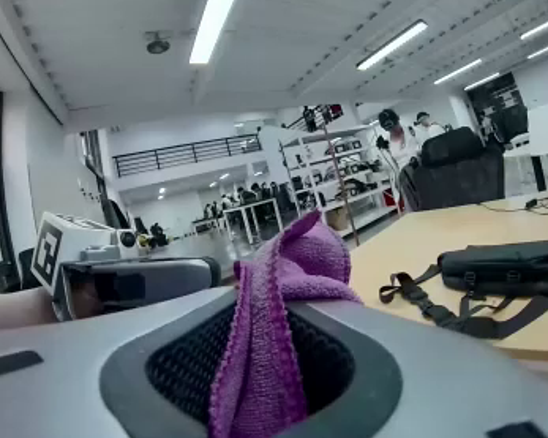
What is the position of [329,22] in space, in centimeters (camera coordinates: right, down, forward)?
(71.7, -234.9, 228.4)

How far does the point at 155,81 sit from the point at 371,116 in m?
4.101

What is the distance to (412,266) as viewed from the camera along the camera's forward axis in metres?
0.729

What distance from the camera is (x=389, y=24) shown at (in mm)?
2222

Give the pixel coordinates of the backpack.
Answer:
(502, 268)

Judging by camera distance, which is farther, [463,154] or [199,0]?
[199,0]

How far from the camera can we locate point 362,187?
4483 mm

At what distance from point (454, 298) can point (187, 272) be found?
61.6 cm

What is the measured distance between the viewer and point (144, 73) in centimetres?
230.7

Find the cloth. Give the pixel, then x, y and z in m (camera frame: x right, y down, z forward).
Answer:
(262, 354), at (-0.004, 0.053, 0.090)

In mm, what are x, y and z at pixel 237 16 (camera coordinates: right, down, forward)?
(-353, -2027, 1868)

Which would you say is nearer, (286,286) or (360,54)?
(286,286)

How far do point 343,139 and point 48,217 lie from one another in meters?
4.639

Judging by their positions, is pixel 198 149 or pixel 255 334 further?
pixel 198 149

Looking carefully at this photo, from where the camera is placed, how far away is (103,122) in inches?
105.66

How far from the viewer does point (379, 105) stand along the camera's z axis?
449.3 centimetres

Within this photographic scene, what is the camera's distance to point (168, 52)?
2.099 metres

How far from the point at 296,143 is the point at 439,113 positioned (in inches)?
137.91

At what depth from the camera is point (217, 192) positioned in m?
4.425
